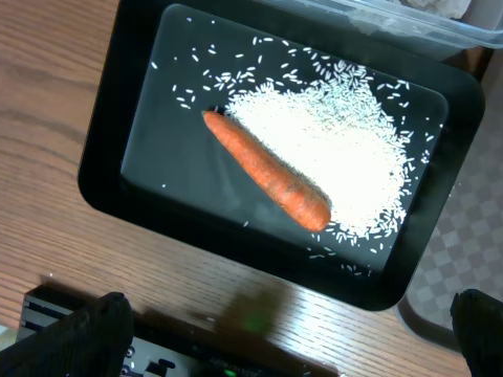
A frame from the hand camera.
width of the orange carrot in scene	24 mm
the orange carrot estimated length	134 mm
depth of the black tray	303 mm
the orange carrot depth (from camera)	267 mm
